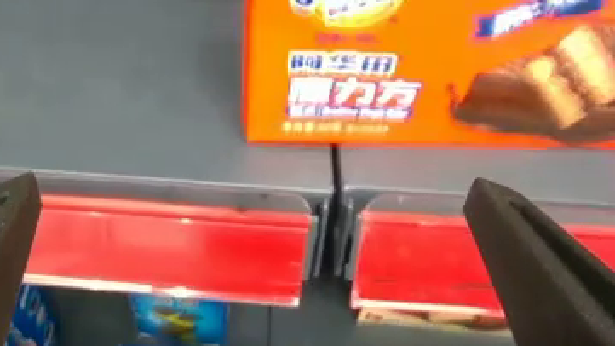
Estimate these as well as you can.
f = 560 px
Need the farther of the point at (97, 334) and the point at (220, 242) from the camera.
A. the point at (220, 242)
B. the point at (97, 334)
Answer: B
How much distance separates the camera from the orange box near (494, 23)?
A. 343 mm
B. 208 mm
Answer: B
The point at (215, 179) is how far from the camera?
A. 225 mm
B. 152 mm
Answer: A
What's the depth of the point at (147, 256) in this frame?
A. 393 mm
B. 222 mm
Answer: B
